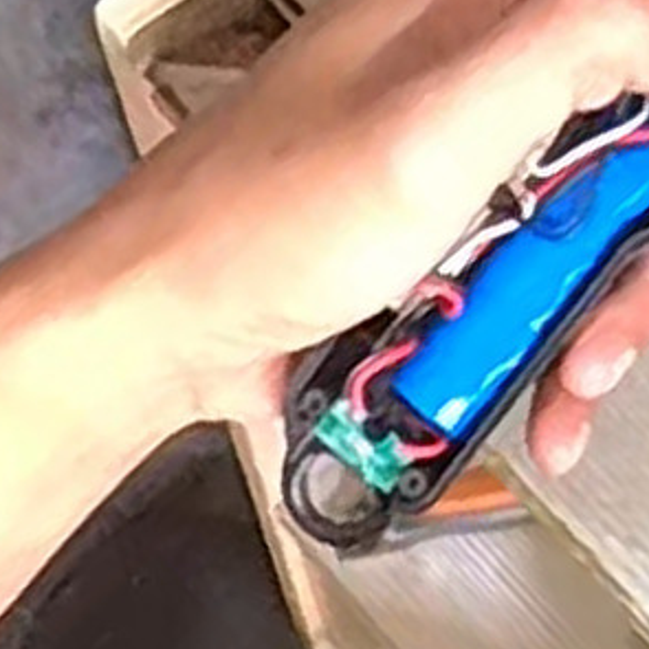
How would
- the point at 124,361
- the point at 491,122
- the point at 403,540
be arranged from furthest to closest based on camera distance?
the point at 403,540
the point at 124,361
the point at 491,122

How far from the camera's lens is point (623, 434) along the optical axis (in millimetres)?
325

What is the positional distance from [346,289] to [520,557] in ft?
1.100

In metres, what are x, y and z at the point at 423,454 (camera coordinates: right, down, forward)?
(0.018, 0.024, 0.302)

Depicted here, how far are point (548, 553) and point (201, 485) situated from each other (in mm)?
293

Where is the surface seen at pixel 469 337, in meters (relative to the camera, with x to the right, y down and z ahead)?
(0.027, 0.002, 0.302)

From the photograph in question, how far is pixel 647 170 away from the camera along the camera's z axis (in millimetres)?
290

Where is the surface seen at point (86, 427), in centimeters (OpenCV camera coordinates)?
(-4.5, 1.9, 31.0)

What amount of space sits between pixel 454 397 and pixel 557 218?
0.038 meters

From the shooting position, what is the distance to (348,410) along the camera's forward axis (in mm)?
302

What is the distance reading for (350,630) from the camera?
743mm

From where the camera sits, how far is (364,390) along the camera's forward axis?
11.89 inches

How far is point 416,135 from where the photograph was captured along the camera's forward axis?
0.265 m

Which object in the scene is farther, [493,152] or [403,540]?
[403,540]

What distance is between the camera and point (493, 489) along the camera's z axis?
1.906 ft

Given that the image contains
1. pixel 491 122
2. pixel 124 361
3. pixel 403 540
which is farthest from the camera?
pixel 403 540

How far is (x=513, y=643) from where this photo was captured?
586 mm

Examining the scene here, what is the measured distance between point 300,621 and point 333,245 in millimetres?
486

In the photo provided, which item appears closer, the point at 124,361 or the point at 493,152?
the point at 493,152

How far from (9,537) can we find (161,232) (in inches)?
3.06

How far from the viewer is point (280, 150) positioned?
0.277 metres
